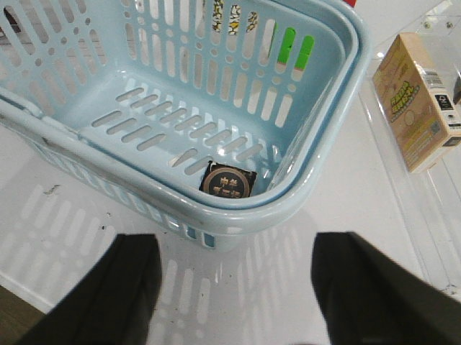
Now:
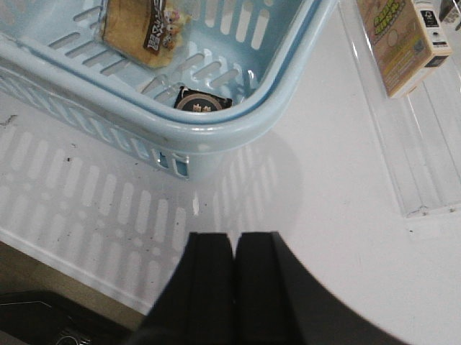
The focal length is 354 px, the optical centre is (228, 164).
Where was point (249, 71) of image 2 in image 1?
[273, 146]
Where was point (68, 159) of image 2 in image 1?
[103, 228]
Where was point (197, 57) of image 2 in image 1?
[224, 132]
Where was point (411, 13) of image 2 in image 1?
[426, 97]
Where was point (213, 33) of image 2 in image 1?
[240, 112]
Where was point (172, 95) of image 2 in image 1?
[201, 167]
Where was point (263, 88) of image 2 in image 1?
[289, 175]
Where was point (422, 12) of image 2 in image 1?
[436, 96]
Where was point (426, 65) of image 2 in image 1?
[443, 145]
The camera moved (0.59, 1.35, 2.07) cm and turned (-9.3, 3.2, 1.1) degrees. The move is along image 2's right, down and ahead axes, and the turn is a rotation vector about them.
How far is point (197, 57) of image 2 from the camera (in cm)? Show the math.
Same point in image 1: (224, 132)
Lens distortion: small
Corrected for the turn = (224, 132) rotated by (9.3, -3.2, -1.1) degrees = (203, 73)
Parallax in y = 73 - 57 = 16 px
Pixels from centre = 73 - 164 = -91 px
Depth = (focal length * move down - pixels from centre * move ahead) / parallax = (354 * 1.35 - (-91) * 2.07) / 16 = (477.9 - (-188.37)) / 16 = 666.27 / 16 = 41.6 cm
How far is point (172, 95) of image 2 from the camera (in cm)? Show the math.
Same point in image 1: (201, 167)
Lens distortion: small
Corrected for the turn = (201, 167) rotated by (9.3, -3.2, -1.1) degrees = (180, 110)
Parallax in y = 110 - 95 = 15 px
Pixels from centre = 110 - 164 = -54 px
Depth = (focal length * move down - pixels from centre * move ahead) / parallax = (354 * 1.35 - (-54) * 2.07) / 15 = (477.9 - (-111.78)) / 15 = 589.68 / 15 = 39.3 cm
